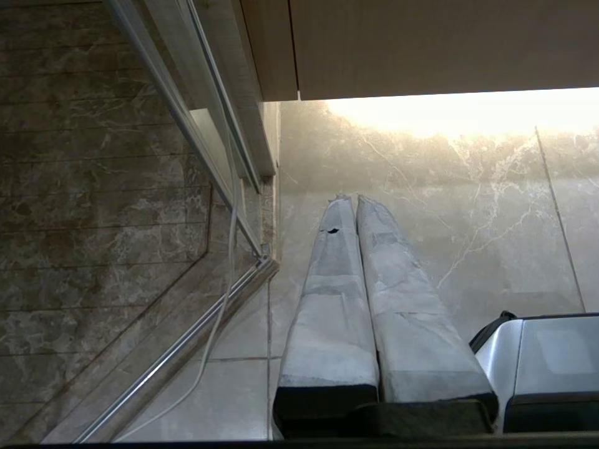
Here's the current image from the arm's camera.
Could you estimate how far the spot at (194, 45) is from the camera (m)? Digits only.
0.431
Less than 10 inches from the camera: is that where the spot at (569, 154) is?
no
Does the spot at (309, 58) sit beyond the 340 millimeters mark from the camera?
yes
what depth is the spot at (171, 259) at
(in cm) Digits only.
78.3
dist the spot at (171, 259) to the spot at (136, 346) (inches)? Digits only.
6.6
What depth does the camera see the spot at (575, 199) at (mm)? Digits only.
806
